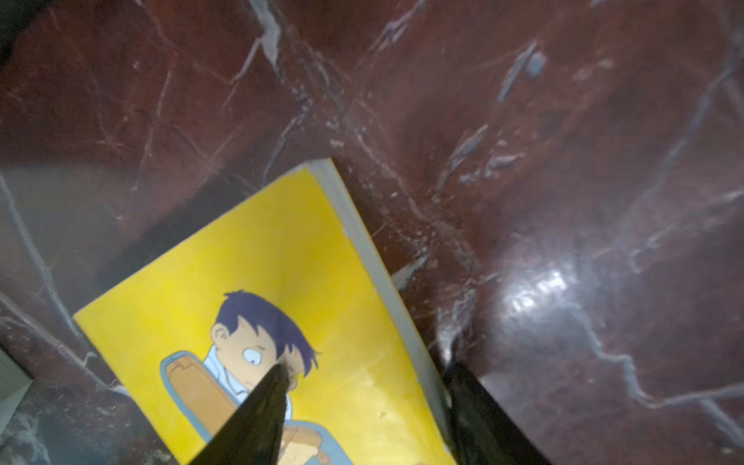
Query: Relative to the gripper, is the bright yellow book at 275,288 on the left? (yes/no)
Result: Yes.
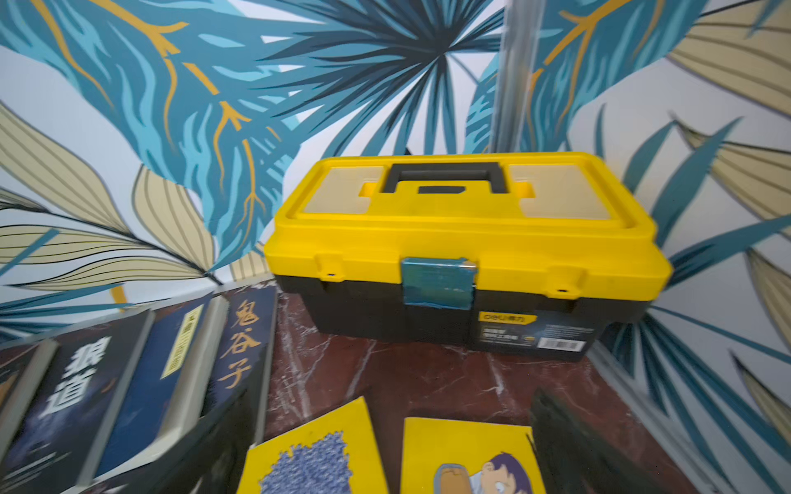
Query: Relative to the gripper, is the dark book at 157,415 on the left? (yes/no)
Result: Yes.
